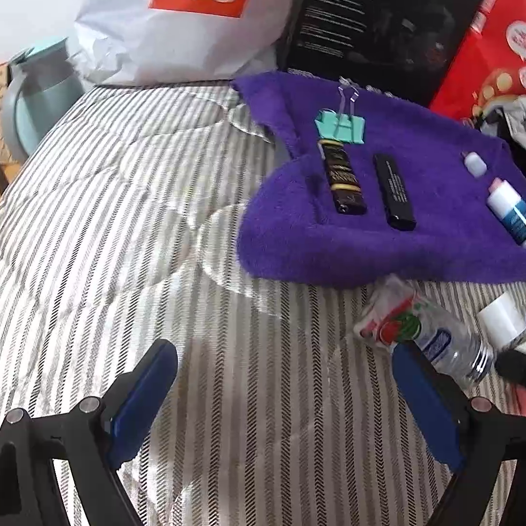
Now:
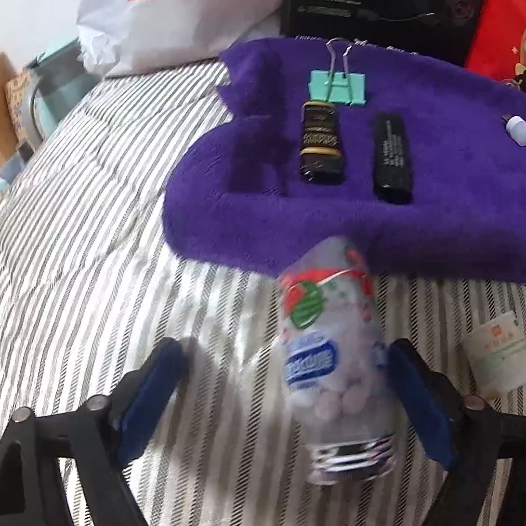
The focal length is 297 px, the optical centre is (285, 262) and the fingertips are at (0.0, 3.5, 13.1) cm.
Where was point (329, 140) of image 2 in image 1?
[352, 178]
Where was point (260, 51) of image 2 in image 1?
[278, 87]
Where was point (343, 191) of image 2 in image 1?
[367, 221]
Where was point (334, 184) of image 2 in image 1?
[359, 214]
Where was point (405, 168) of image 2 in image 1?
[408, 203]
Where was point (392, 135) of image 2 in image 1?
[394, 175]
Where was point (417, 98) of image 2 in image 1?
[400, 139]
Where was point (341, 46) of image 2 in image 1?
[349, 91]
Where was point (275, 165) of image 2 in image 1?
[317, 199]
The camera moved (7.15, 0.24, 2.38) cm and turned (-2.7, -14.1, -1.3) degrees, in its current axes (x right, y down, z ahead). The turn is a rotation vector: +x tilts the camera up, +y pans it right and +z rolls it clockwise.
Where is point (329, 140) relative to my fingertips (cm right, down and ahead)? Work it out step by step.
In image 1: (352, 178)
Lens distortion: small
Corrected for the turn = (352, 178) rotated by (2.7, 14.1, 1.3) degrees = (439, 156)
Shift in x = 439 − 329 = 110 px
Pixels from centre = 439 − 285 = 154 px
Depth = (focal length × move right − pixels from centre × move ahead) ÷ shift = (297 × 7.15 − 154 × 2.38) ÷ 110 = (2123.55 − 366.52) ÷ 110 = 1757.03 ÷ 110 = 16.0 cm
Right of the camera ≈ 2.6 cm
Down from the camera ≈ -7.1 cm
From the fingertips = (right, down, depth) − fingertips = (2.6, -7.1, 16.0) − (0.0, 3.5, 13.1) = (2.6, -10.6, 2.9) cm
Would the fingertips close on that exact spot? no
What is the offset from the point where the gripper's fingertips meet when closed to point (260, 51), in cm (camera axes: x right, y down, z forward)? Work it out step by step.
In image 1: (278, 87)
Lens distortion: large, but it mostly cancels out here
Corrected for the turn = (278, 87) rotated by (2.7, 14.1, 1.3) degrees = (358, 63)
Shift in x = 358 − 260 = 98 px
Pixels from centre = 358 − 285 = 73 px
Depth = (focal length × move right − pixels from centre × move ahead) ÷ shift = (297 × 7.15 − 73 × 2.38) ÷ 98 = (2123.55 − 173.74) ÷ 98 = 1949.81 ÷ 98 = 19.9 cm
Right of the camera ≈ -2.0 cm
Down from the camera ≈ -17.5 cm
From the fingertips = (right, down, depth) − fingertips = (-2.0, -17.5, 19.9) − (0.0, 3.5, 13.1) = (-2.0, -21.0, 6.8) cm
Would the fingertips close on that exact spot? no
